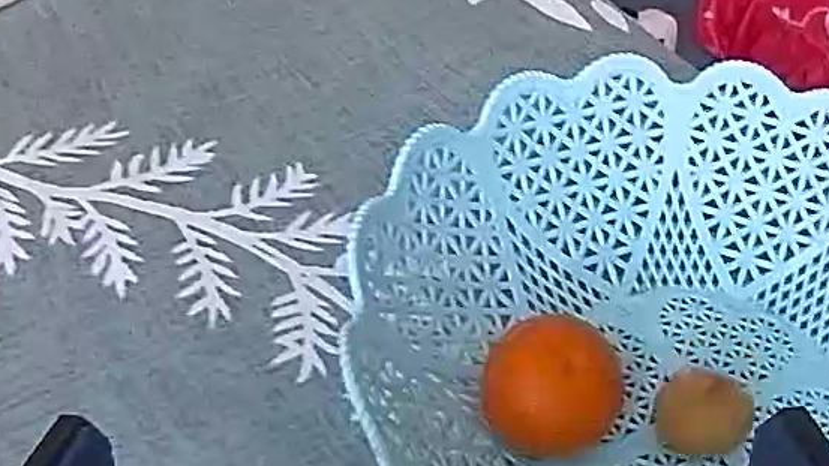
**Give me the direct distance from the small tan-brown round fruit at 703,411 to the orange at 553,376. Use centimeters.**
Best guess: 4.9cm.

